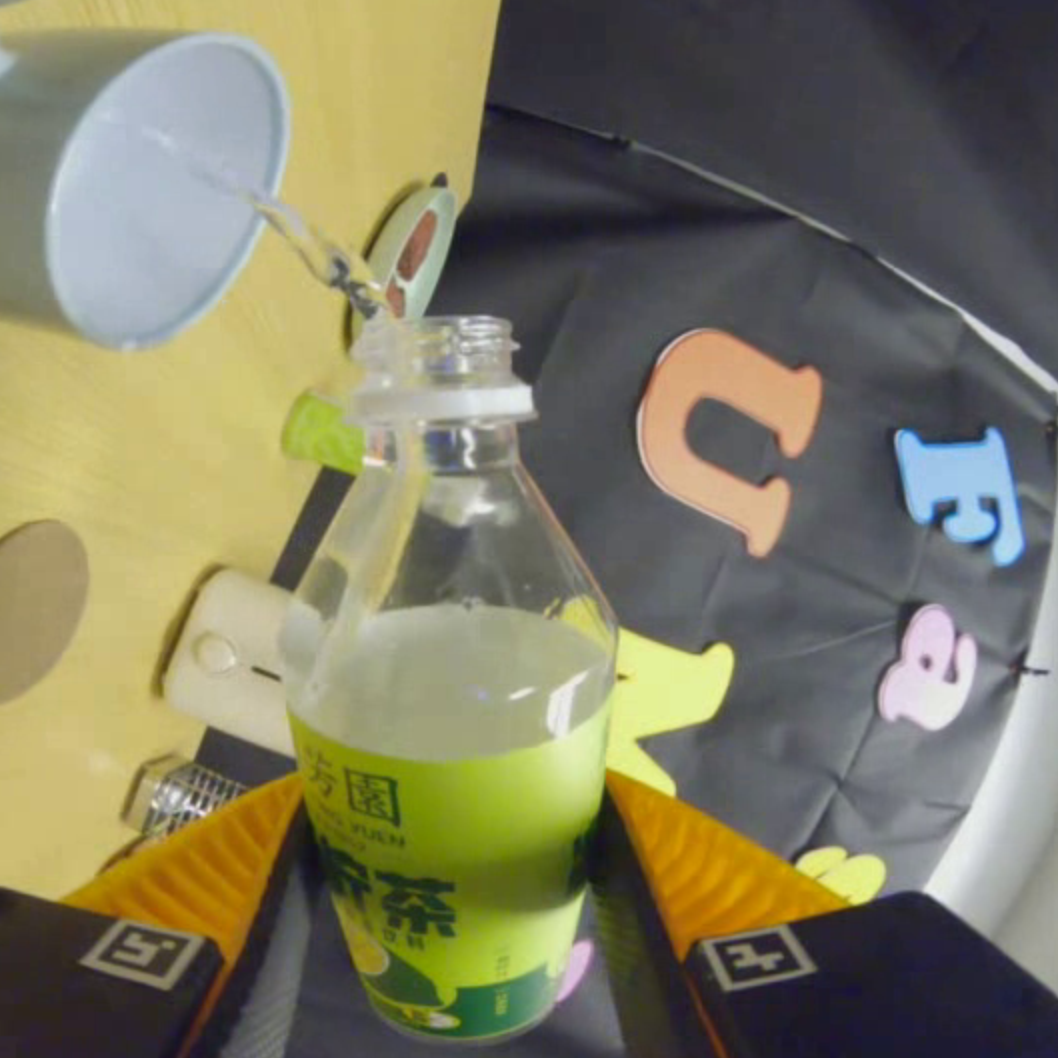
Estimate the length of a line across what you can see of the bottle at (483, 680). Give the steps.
Actual size: about 5.7 cm
Opposite edges: (287, 671), (612, 687)
Size in the image = sqrt((612 - 287)^2 + (687 - 671)^2) = 325 px
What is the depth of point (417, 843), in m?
0.101
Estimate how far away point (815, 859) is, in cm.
83.5
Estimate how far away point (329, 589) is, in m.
0.109
